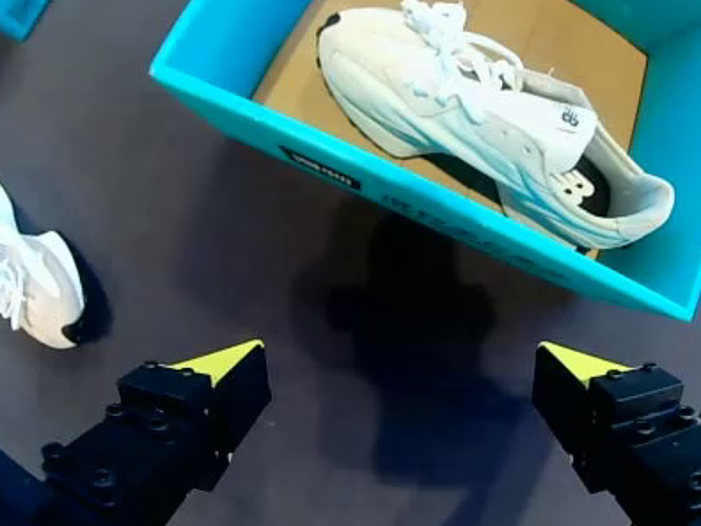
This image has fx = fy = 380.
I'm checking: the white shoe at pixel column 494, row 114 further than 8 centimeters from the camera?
yes

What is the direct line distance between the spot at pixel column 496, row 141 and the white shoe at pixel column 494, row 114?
1.6 centimeters

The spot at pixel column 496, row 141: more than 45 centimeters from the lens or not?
no

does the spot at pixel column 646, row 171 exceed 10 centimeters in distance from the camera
yes

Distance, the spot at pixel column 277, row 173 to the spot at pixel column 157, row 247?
13.6 centimeters

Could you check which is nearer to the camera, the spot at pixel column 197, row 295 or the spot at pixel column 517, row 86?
the spot at pixel column 517, row 86

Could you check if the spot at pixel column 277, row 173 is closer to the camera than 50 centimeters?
yes

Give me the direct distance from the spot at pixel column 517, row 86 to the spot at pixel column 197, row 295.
30.6 centimeters

